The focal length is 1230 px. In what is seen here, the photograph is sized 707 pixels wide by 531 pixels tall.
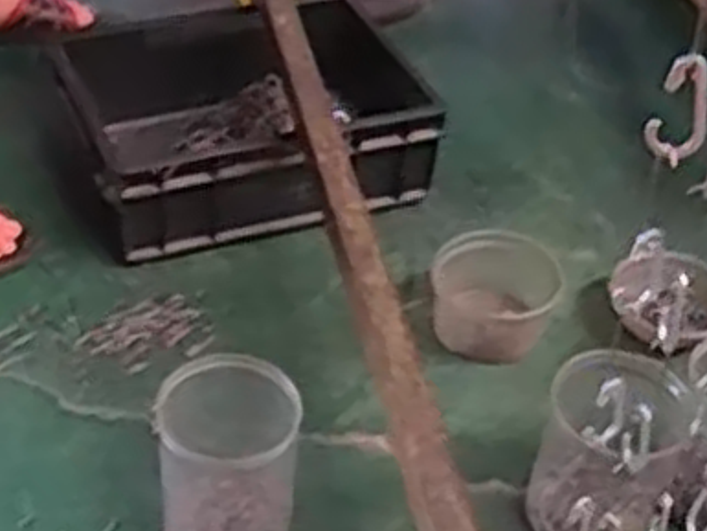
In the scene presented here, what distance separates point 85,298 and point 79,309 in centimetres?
1.3

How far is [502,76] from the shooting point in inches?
57.57

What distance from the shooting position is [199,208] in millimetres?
1163

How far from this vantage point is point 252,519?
2.997 ft

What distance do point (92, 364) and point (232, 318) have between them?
0.457ft

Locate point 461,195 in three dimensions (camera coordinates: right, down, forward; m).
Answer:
(0.109, -0.069, 1.252)

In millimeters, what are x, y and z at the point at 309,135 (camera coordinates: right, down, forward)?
(-40, -115, 1100)

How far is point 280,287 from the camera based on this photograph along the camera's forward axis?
1168 mm

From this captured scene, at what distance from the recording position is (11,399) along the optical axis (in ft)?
3.425

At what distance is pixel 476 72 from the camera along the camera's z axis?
1456 millimetres

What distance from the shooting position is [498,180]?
48.43 inches

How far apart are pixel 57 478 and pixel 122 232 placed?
0.878 ft

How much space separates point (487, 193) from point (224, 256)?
0.267 metres

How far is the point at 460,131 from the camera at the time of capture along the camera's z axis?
1.334 metres

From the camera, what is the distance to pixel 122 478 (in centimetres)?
97.6

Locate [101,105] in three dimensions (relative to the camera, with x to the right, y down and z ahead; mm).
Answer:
(-264, -166, 1293)
